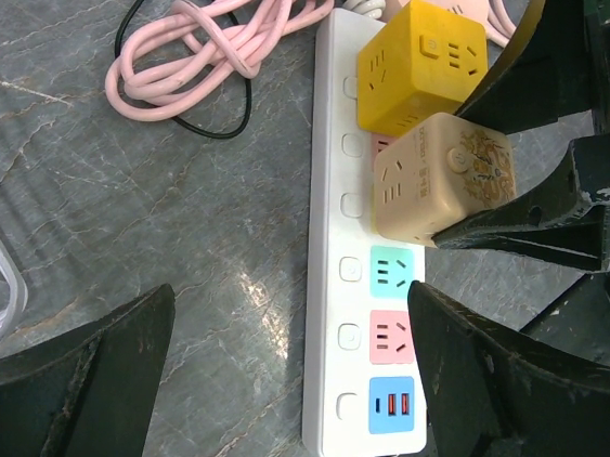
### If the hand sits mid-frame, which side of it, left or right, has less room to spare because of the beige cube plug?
right

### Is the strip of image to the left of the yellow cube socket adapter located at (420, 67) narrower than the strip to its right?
no

